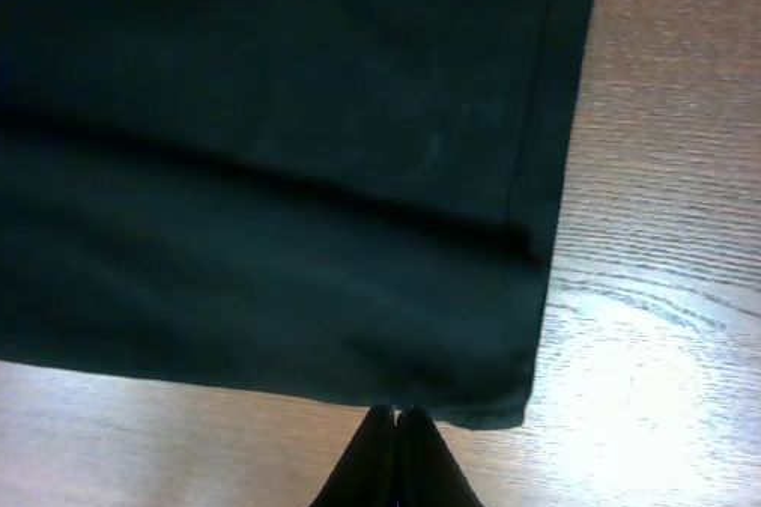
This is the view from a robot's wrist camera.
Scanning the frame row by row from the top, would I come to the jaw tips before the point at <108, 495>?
Yes.
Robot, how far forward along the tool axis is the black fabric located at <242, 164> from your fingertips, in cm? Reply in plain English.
The forward distance from the fingertips along the gripper's pointing direction to the black fabric located at <242, 164> is 13.0 cm.
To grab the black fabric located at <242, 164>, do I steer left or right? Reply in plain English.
The side of the gripper that the black fabric located at <242, 164> is on is the left.
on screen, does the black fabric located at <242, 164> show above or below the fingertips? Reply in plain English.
In the picture, the black fabric located at <242, 164> is above the fingertips.
